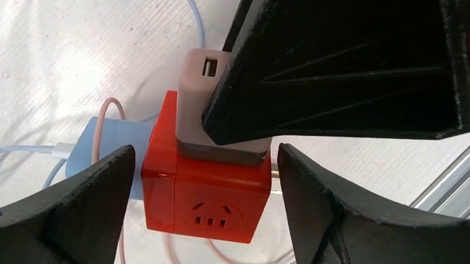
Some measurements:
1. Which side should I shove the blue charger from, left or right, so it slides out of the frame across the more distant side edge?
left
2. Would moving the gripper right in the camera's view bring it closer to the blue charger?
no
